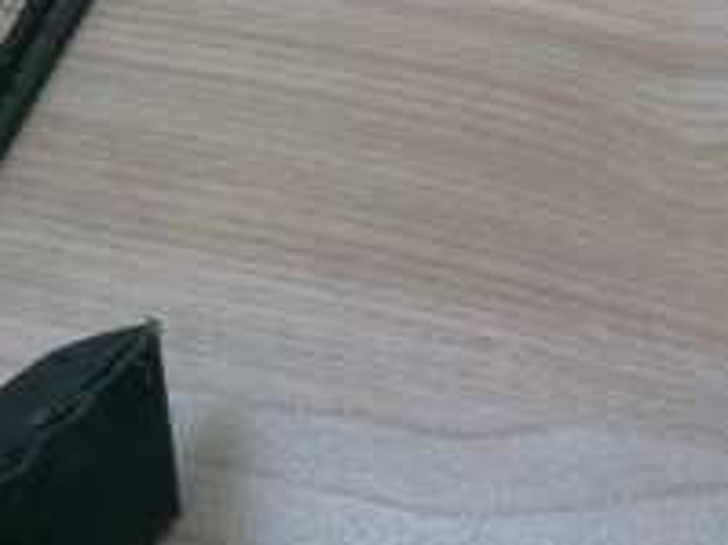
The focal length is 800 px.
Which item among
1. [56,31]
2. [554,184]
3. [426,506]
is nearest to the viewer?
[426,506]

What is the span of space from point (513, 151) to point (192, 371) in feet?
0.184

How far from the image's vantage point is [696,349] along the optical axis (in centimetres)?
10.0

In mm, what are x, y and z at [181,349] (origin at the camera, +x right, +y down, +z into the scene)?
(-24, 10, 110)

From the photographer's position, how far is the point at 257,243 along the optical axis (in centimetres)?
11.7

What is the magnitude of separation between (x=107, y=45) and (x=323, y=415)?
7.6cm

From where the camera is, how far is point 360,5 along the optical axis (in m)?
0.138

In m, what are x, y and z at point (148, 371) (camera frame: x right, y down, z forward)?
(-0.021, 0.010, 0.082)

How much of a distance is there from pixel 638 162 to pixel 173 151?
70mm

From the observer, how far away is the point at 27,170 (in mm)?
128

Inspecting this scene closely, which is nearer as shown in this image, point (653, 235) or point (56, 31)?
point (653, 235)

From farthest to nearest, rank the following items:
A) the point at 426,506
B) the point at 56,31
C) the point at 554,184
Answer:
the point at 56,31, the point at 554,184, the point at 426,506

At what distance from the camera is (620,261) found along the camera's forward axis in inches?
4.25

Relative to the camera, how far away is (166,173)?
12.5cm

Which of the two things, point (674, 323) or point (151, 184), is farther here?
point (151, 184)

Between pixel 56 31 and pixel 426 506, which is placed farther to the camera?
pixel 56 31

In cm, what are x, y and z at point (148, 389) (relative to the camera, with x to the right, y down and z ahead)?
(-2.1, 1.2, 8.2)

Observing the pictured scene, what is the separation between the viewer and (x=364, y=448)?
10.0cm

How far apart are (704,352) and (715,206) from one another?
0.024m

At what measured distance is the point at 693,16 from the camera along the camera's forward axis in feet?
0.424

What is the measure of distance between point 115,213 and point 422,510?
0.206ft

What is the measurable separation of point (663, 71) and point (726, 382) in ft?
0.176

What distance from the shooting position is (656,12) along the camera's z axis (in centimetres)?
13.0
